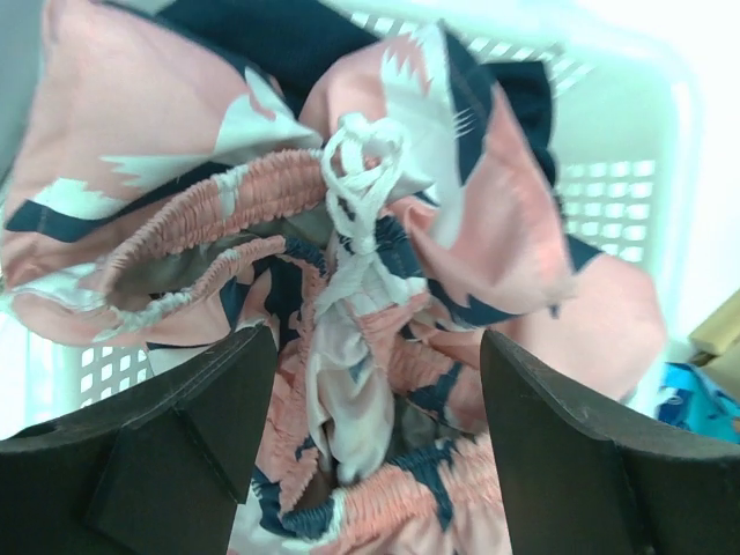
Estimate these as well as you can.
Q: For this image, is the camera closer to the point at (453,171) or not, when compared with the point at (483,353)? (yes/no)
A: no
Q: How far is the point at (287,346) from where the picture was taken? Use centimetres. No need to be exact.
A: 19
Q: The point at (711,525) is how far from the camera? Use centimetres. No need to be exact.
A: 4
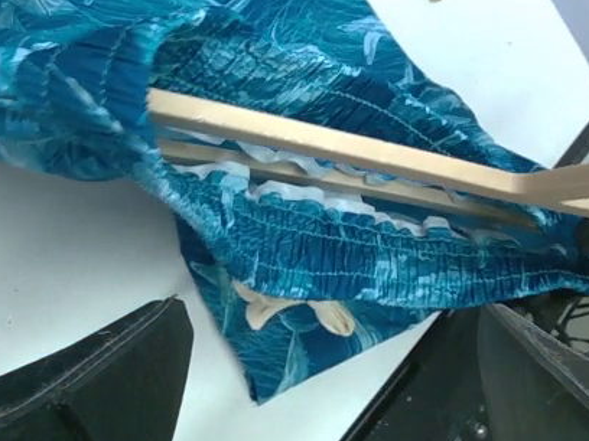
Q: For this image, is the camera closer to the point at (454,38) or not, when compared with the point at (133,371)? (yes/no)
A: no
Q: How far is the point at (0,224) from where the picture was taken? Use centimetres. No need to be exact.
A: 35
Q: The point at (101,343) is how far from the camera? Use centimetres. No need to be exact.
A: 11
